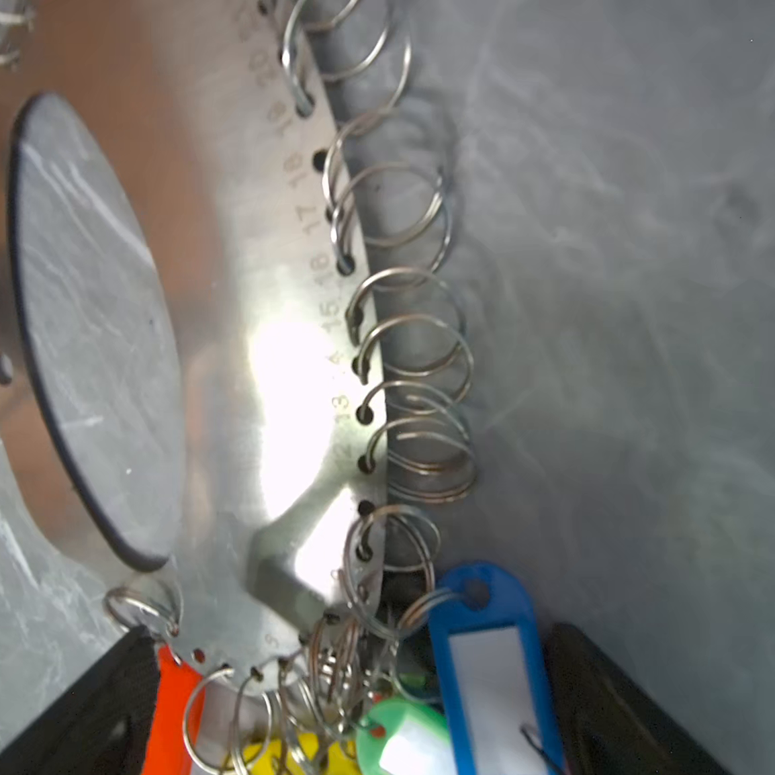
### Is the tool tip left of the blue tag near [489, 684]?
Yes.

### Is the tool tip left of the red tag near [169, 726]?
No.

